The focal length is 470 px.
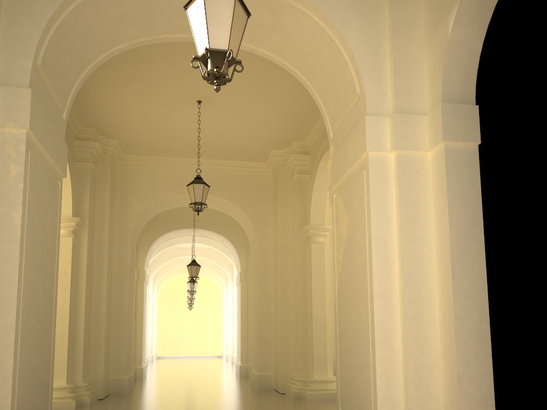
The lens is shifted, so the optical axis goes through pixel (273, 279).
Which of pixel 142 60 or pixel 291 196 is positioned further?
pixel 291 196

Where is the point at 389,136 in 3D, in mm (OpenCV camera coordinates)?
(1327, -1630, 5343)

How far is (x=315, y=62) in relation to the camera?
20.3 feet

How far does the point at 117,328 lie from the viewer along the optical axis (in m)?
12.7

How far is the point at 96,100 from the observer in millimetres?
10095

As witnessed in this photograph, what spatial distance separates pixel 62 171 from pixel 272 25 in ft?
10.7

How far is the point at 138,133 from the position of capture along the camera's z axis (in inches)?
462

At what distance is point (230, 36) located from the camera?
337cm

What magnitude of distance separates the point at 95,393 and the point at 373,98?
9.48 meters

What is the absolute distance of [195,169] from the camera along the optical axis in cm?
1359

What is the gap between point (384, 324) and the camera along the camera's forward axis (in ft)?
16.7

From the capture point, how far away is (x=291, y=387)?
1182 centimetres

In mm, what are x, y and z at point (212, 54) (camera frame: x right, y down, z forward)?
(-440, -1636, 3394)

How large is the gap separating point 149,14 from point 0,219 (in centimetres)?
325

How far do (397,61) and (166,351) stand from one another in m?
35.7

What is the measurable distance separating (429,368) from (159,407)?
6785 mm

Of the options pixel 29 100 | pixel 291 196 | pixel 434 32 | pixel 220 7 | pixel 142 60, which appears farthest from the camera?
pixel 291 196

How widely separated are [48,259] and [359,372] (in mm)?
3870

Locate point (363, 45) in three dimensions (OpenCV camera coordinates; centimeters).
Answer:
(105, -274, 546)

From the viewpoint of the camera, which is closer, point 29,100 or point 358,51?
point 29,100

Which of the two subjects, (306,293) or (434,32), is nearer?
(434,32)

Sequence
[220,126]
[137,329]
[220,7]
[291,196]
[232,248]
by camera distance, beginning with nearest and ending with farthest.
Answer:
1. [220,7]
2. [220,126]
3. [291,196]
4. [137,329]
5. [232,248]

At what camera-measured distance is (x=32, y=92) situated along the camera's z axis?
4.72 metres
